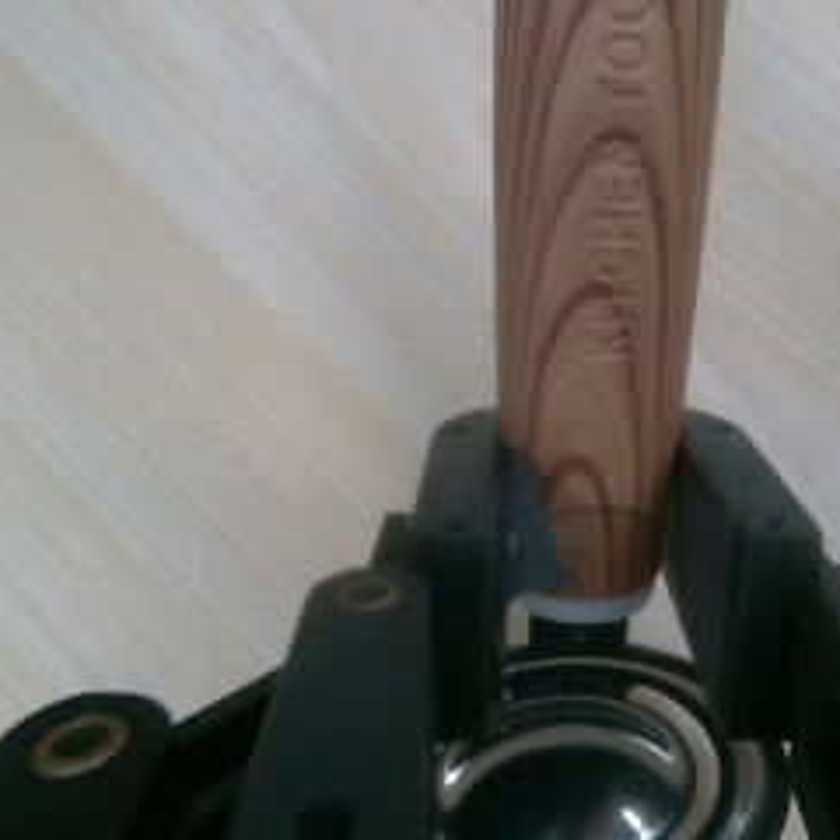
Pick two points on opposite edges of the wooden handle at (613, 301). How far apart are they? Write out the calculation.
Actual size ≈ 2.2 cm
Edge pixels: (498, 301), (694, 301)
Size in the image = 694 - 498 = 196 px
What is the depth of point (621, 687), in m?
0.095
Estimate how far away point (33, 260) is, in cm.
16.6
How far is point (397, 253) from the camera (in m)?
0.165
